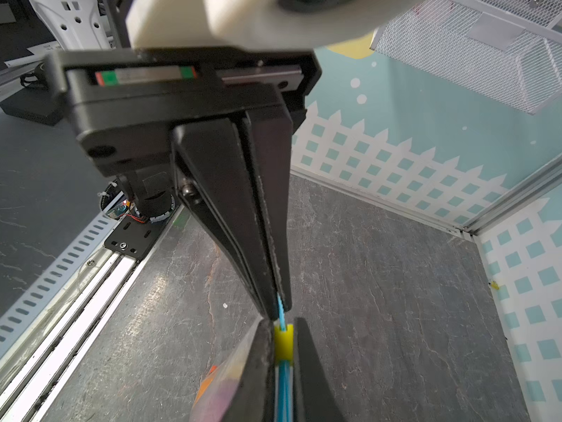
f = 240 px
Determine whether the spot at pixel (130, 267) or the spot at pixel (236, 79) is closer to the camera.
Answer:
spot at pixel (236, 79)
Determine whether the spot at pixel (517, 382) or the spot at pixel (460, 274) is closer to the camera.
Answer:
spot at pixel (517, 382)
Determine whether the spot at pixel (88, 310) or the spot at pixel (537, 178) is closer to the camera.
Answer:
spot at pixel (88, 310)
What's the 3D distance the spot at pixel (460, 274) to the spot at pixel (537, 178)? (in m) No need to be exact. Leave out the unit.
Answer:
0.27
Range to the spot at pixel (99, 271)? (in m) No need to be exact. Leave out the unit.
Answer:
0.40
